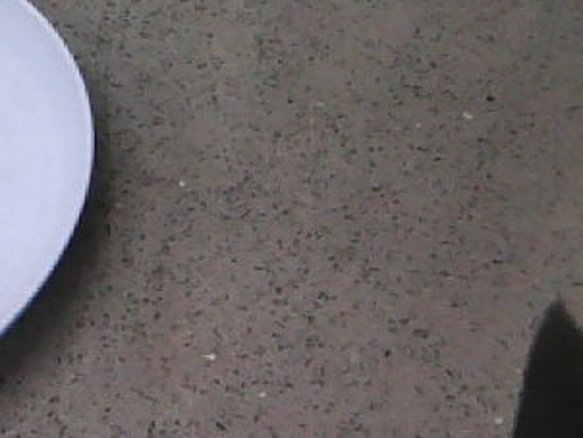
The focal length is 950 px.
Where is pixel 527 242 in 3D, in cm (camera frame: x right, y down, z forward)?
(8.4, 0.8, 35.4)

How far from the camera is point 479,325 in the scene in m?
0.331

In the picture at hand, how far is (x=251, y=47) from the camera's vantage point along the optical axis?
0.395m

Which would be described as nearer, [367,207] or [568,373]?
[568,373]

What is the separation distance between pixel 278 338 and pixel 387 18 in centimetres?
16.9

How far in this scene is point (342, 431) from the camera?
0.300m

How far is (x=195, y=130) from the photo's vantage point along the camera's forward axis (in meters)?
0.364

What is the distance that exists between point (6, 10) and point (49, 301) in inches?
4.60

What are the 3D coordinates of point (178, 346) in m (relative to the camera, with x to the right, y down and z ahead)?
(-0.037, 0.041, 0.308)

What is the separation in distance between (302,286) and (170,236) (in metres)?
0.049

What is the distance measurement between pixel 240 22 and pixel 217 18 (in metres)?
0.010

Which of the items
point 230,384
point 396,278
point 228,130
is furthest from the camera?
point 228,130

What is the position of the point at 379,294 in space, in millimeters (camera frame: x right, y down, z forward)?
(30, 25, 331)

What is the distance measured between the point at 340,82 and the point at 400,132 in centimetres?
3.4

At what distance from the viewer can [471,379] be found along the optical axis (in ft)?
1.041

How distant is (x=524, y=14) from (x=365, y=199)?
0.135 m

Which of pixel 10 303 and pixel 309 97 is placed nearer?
pixel 10 303

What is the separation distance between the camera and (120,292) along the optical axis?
1.040 ft

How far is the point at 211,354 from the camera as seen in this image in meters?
0.308

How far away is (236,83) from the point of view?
15.01 inches

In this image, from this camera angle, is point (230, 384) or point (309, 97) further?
point (309, 97)

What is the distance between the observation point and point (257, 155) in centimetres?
36.0

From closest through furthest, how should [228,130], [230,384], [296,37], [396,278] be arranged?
[230,384] < [396,278] < [228,130] < [296,37]
